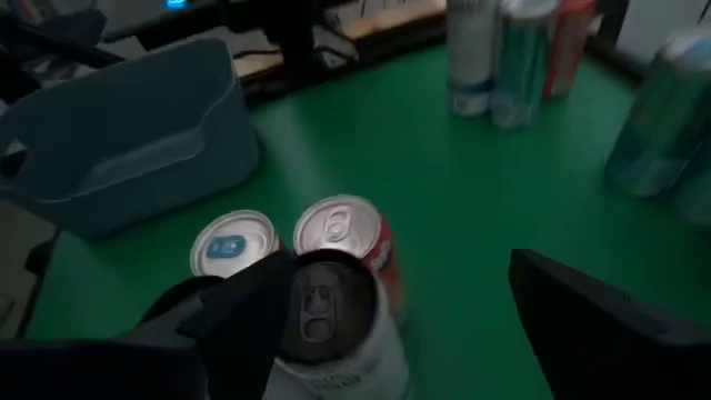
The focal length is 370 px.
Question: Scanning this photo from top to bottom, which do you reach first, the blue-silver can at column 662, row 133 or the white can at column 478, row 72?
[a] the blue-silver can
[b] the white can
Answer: b

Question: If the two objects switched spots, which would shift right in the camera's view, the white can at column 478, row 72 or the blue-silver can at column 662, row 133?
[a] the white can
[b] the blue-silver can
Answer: a

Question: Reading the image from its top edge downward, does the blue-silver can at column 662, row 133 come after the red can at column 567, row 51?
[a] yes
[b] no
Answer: a

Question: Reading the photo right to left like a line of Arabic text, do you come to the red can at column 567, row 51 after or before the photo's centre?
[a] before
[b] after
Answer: a

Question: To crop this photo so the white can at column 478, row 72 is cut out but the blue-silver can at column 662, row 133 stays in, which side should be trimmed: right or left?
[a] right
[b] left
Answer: b

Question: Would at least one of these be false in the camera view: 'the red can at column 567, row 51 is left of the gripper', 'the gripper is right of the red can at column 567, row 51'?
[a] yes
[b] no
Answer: a

